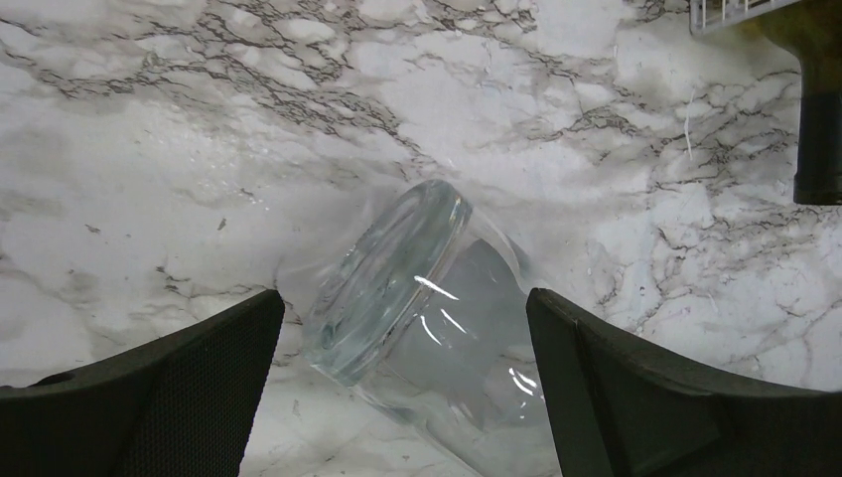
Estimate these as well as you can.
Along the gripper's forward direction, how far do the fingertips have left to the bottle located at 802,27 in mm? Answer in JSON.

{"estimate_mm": 133}

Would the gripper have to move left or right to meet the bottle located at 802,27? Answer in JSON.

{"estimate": "right"}

